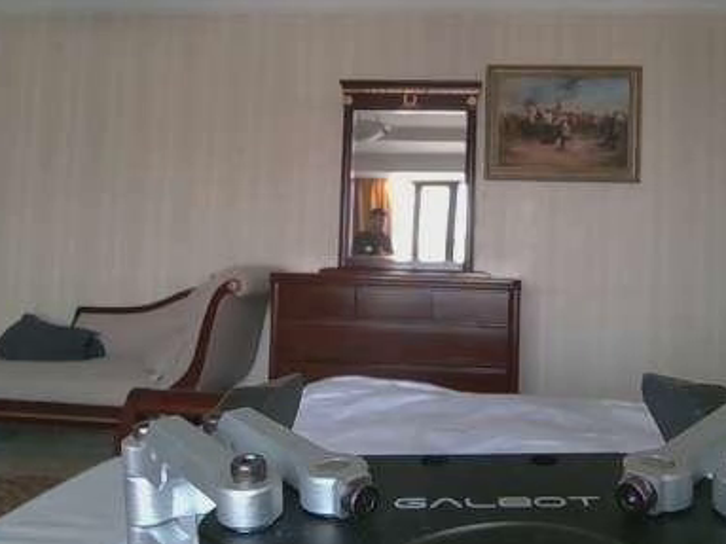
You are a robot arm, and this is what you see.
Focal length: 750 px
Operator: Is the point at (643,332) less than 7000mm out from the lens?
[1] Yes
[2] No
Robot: 1
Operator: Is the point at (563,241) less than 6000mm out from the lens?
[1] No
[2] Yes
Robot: 2
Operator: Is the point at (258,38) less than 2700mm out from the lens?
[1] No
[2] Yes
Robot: 1
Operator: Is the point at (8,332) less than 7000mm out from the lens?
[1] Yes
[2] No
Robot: 1
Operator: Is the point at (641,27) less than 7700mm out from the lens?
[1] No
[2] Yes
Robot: 2
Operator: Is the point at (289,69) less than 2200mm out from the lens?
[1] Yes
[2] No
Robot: 2
